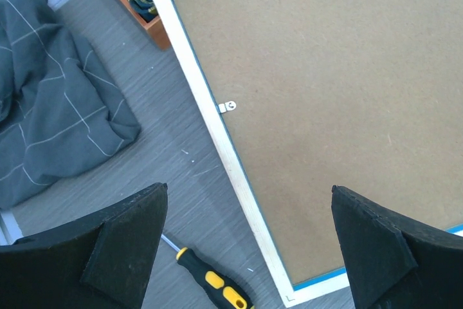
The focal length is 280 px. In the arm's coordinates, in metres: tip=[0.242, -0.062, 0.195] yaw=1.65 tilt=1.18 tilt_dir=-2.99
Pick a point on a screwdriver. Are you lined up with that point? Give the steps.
Screwdriver: pixel (226, 293)
Going straight down, the gripper lands at: (277, 213)
Gap right in the picture ≈ -0.056 m
Gap up in the picture ≈ -0.077 m
Picture right, in the arm's axes = (cos(yaw), sin(yaw)) = (cos(1.65), sin(1.65)) = (-0.079, 0.997)
Picture up, in the arm's axes = (-sin(yaw), cos(yaw)) = (-0.997, -0.079)
Move = gap right × picture right + gap up × picture up = -0.056 × (-0.079, 0.997) + (-0.077) × (-0.997, -0.079) = (0.081, -0.050) m
Target = tip + move = (0.242, -0.062) + (0.081, -0.050) = (0.323, -0.112) m
Length of the move = √(0.081² + (-0.050)²) = 0.095 m
Lined up (within 0.02 m)? 0.095 ≥ 0.02, so no
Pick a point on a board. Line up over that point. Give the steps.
Board: pixel (375, 88)
Going straight down, the gripper lands at: (277, 213)
Gap right in the picture ≈ 0.100 m
Gap up in the picture ≈ 0.110 m
Picture right, in the arm's axes = (cos(yaw), sin(yaw)) = (cos(1.65), sin(1.65)) = (-0.079, 0.997)
Picture up, in the arm's axes = (-sin(yaw), cos(yaw)) = (-0.997, -0.079)
Move = gap right × picture right + gap up × picture up = 0.100 × (-0.079, 0.997) + 0.110 × (-0.997, -0.079) = (-0.118, 0.091) m
Target = tip + move = (0.242, -0.062) + (-0.118, 0.091) = (0.124, 0.029) m
Length of the move = √((-0.118)² + 0.091²) = 0.149 m
Lined up before moving (within 0.02 m)? 0.149 ≥ 0.02, so no
